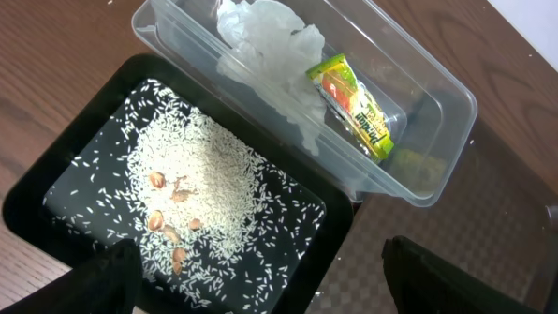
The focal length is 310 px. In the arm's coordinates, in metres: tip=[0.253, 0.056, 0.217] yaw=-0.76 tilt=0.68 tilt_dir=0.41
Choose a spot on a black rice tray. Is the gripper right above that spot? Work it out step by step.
Black rice tray: pixel (238, 232)
Where the gripper would land: (192, 212)
Error right in the image ≈ 0.048 m
Error up in the image ≈ -0.022 m
Image right, in the arm's axes = (cos(yaw), sin(yaw)) = (cos(-0.76), sin(-0.76)) = (0.725, -0.689)
Image up, in the arm's axes = (-sin(yaw), cos(yaw)) = (0.689, 0.725)
Move = error right * image right + error up * image up = 0.048 * (0.725, -0.689) + (-0.022) * (0.689, 0.725) = (0.020, -0.049) m
Target = tip + move = (0.253, 0.056) + (0.020, -0.049) = (0.273, 0.007) m
Length of the move = sqrt(0.020^2 + (-0.049)^2) = 0.053 m
Lined up (within 0.02 m)? 0.053 >= 0.02, so no
